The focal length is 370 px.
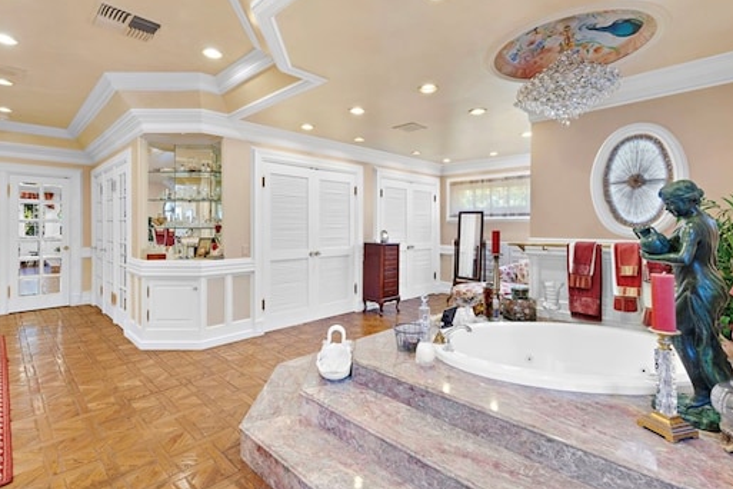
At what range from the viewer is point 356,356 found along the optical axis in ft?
7.74

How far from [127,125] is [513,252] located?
539cm

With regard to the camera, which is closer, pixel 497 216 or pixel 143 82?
pixel 143 82

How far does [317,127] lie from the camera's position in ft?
14.2

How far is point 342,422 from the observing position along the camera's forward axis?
1.93 metres

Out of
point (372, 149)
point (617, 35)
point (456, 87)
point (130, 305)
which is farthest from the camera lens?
point (372, 149)

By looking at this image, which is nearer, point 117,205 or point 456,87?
point 456,87

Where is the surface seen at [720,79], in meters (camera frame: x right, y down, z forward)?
(2.33, -1.09, 2.44)

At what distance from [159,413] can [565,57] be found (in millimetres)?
3437

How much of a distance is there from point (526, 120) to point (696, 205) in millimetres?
2709

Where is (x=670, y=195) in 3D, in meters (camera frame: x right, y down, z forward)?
(1.26, -0.21, 1.56)

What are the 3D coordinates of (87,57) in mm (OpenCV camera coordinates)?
(-2268, -1523, 2978)

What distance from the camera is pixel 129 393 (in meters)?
2.86

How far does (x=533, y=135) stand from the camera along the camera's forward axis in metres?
3.34

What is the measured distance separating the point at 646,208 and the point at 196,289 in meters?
4.07

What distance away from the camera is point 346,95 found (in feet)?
10.4

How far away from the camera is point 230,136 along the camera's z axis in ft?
13.1

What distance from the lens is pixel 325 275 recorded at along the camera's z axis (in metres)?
5.16

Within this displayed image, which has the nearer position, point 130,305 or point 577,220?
point 577,220

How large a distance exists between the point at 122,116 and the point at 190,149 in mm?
716

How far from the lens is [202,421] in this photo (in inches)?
97.6

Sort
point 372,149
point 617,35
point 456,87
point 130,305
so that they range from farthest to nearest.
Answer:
point 372,149 > point 130,305 > point 456,87 > point 617,35

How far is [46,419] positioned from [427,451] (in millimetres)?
2536
